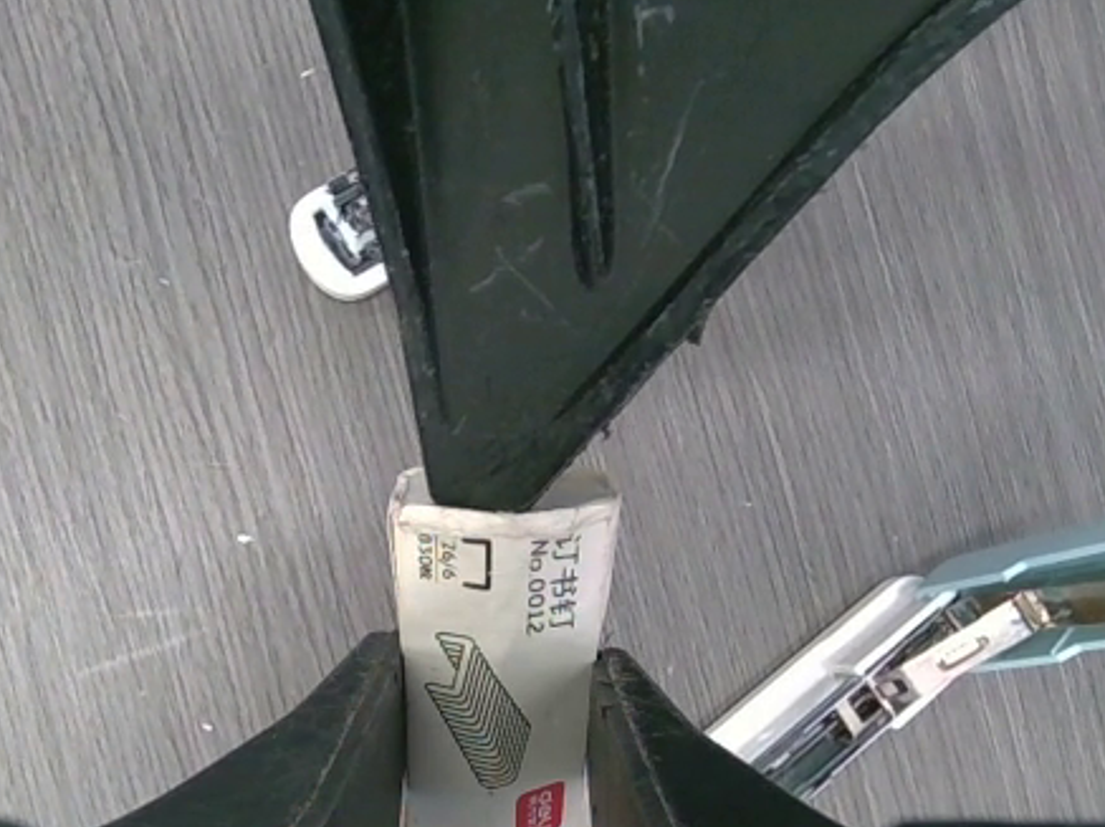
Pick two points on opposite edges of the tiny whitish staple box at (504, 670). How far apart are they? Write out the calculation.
Real span ≈ 2.5 cm
Opposite edges: (405, 670), (590, 670)
Span in the image = 590 - 405 = 185 px
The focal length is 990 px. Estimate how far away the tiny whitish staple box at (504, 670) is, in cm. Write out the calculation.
Depth = focal length × real span / span in the image = 990 × 2.5 / 185 = 13.4 cm
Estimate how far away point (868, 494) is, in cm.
29.8
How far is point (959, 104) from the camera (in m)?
0.310
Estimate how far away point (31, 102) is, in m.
0.251
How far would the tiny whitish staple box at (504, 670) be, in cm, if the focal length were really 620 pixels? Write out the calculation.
Depth = focal length × real span / span in the image = 620 × 2.5 / 185 = 8.4 cm
